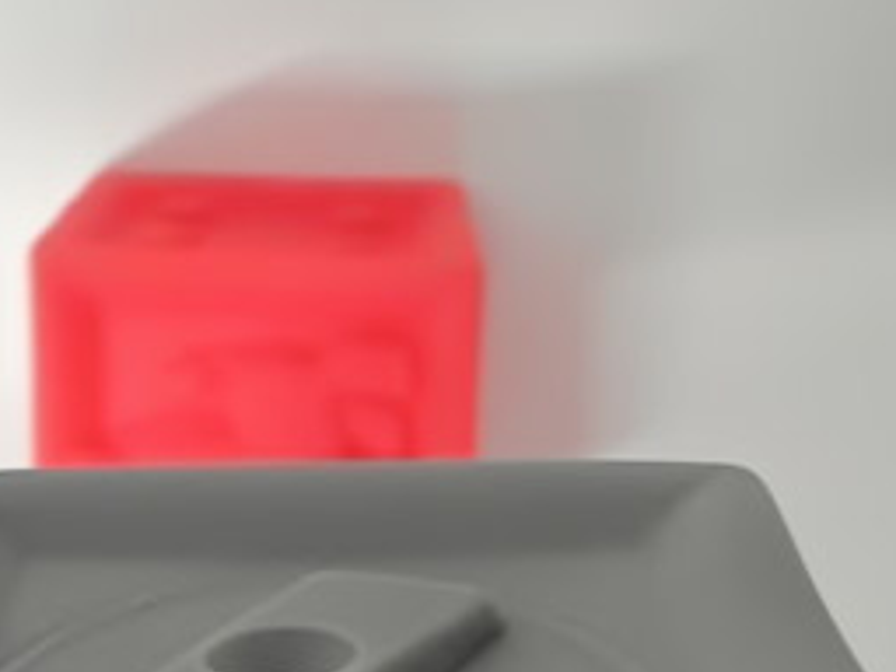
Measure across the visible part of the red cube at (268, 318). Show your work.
Actual size ≈ 5.3 cm
Endpoints: (36, 318), (481, 318)
Size in the image = 481 − 36 = 445 px
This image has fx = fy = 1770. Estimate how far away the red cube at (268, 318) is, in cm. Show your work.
Distance from the camera = focal length × actual size / size in the image = 1770 × 5.3 / 445 = 21.1 cm
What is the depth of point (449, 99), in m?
0.255
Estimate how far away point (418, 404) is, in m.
0.216
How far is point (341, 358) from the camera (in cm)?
21.4
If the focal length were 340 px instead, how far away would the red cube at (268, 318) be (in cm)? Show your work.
Distance from the camera = focal length × actual size / size in the image = 340 × 5.3 / 445 = 4.0 cm
